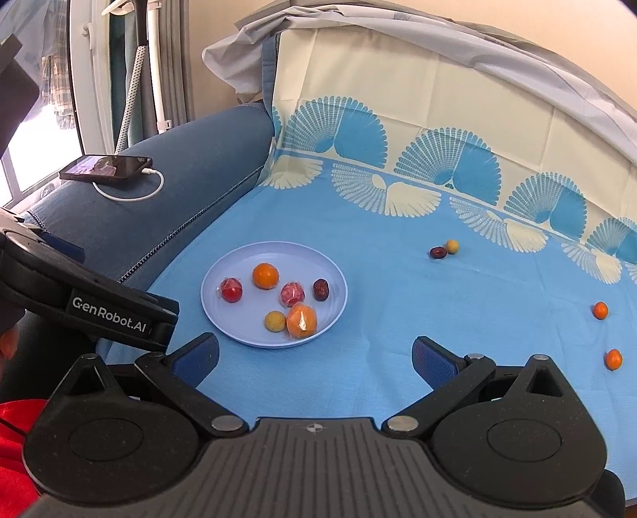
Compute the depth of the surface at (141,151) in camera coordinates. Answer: 43.0cm.
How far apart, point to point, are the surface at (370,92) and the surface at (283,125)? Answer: 23.9cm.
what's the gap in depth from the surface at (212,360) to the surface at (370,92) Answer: 50.5cm.
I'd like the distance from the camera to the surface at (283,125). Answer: 70.8cm.
